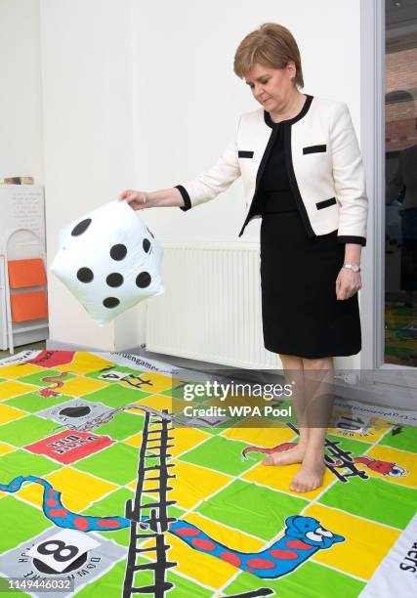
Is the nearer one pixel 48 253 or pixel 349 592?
pixel 349 592

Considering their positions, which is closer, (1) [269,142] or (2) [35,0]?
(1) [269,142]

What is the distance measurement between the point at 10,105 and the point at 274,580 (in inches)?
136

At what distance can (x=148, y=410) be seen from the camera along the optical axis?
2.51m

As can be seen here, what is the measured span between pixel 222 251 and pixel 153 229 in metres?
0.58

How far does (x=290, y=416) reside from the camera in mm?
2439

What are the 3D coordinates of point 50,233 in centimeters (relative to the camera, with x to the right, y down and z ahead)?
(-96, -40, 365)

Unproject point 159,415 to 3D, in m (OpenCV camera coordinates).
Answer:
(-0.20, 0.48, 2.45)

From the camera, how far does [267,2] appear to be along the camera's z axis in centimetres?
268

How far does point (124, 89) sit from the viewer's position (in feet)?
10.6

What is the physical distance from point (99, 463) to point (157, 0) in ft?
7.77

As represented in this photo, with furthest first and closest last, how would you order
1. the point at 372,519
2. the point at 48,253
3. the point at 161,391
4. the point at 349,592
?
the point at 48,253 > the point at 161,391 > the point at 372,519 > the point at 349,592

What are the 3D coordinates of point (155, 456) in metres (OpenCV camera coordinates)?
(-0.18, 0.54, 2.06)

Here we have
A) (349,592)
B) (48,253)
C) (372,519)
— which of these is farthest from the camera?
(48,253)

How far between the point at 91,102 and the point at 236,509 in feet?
8.06

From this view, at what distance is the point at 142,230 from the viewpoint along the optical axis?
173cm

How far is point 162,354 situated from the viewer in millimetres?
3342

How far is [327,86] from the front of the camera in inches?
99.3

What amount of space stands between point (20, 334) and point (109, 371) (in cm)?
98

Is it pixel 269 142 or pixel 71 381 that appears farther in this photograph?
pixel 71 381

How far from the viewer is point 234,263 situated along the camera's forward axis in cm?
278

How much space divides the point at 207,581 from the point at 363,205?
1.05 m

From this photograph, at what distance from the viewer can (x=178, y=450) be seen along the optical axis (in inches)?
82.8
